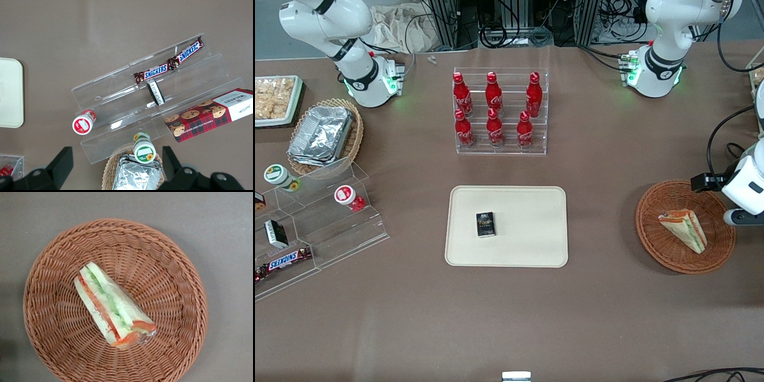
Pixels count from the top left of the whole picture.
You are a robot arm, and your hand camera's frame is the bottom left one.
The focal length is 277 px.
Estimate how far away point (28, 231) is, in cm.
46.0
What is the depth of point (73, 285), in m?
0.464
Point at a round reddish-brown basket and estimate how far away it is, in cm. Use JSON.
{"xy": [62, 356], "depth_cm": 48.2}
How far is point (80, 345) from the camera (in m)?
0.496
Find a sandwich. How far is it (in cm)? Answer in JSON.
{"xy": [113, 308], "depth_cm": 38.1}
